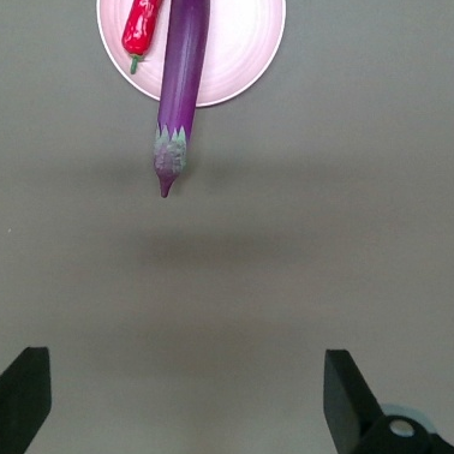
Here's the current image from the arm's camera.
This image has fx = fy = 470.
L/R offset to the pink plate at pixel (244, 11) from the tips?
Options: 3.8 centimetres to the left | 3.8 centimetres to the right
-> 3.8 centimetres to the right
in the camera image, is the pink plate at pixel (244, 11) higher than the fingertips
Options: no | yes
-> yes
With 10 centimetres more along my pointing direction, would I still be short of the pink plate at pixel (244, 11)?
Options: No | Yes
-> Yes
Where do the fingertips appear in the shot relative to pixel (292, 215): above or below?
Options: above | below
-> below
